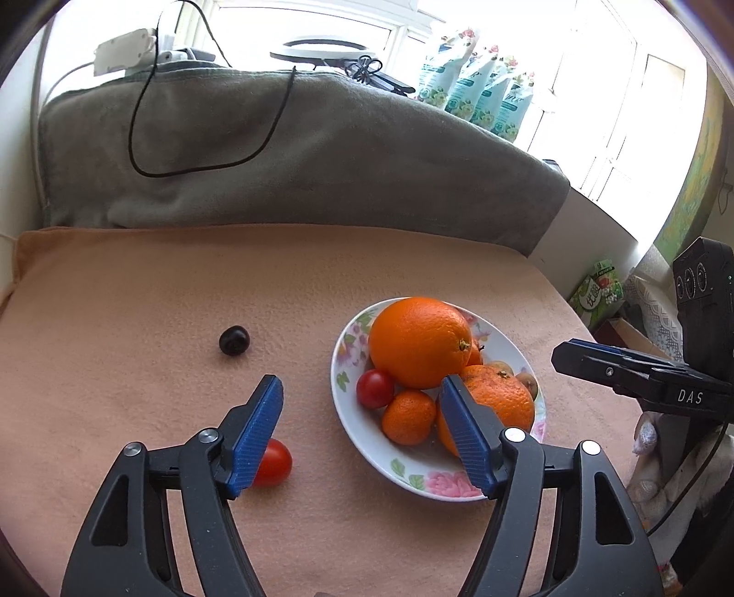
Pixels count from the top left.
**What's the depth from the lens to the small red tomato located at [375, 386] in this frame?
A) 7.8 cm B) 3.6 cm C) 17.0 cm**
C) 17.0 cm

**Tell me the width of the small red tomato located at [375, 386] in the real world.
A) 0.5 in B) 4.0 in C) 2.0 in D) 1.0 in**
D) 1.0 in

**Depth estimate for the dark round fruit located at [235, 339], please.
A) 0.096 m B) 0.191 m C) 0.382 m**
B) 0.191 m

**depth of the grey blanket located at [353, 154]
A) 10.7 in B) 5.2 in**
A) 10.7 in

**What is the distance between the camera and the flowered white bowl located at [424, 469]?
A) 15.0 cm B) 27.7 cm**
A) 15.0 cm

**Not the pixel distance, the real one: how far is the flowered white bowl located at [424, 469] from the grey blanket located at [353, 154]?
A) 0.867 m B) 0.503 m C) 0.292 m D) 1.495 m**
C) 0.292 m

